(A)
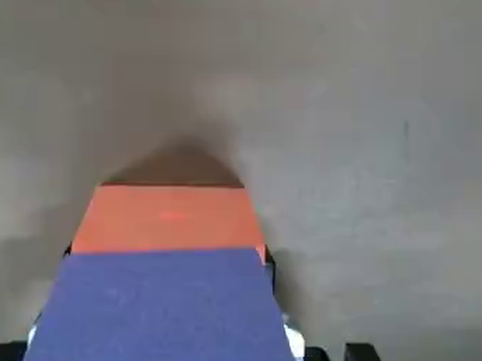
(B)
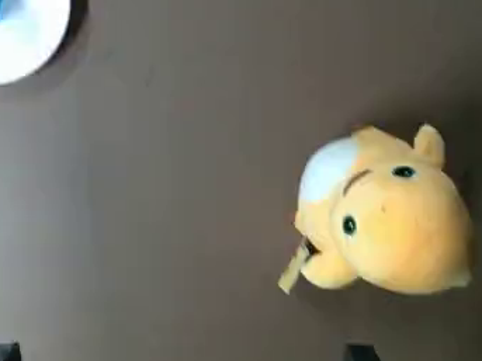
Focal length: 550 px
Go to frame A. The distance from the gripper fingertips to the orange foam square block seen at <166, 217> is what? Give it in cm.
5.0 centimetres
